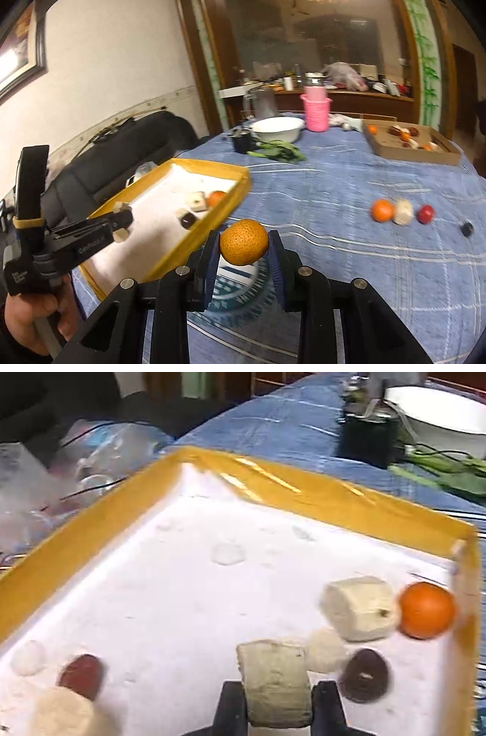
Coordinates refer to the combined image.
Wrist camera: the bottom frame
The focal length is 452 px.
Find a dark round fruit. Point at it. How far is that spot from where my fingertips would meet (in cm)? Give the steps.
Where the fingertips would meet: pixel (276, 696), depth: about 13.1 cm
Dark round fruit: pixel (366, 676), depth: about 21.2 cm
Forward = object depth - fingertip depth = 21.2 - 13.1 = 8.1 cm
Right of the fingertips: about 4.3 cm
Down from the fingertips: about 1.2 cm
Total distance = sqrt(forward^2 + right^2 + down^2) = sqrt(8.1^2 + 4.3^2 + 1.2^2) = 9.2 cm
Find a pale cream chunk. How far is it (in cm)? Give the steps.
Position in the image: (275, 690)
Opposite edges: (267, 640), (284, 729)
Apparent size = sqrt((284 - 267)^2 + (729 - 640)^2) = 91 px
True size: about 2.3 cm
Distance from the camera = focal length * true size / apparent size = 452 * 2.3 / 91 = 11.4 cm
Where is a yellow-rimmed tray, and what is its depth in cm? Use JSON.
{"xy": [165, 558], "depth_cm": 29.1}
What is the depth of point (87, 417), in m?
1.050
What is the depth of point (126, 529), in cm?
29.6
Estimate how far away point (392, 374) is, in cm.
51.8
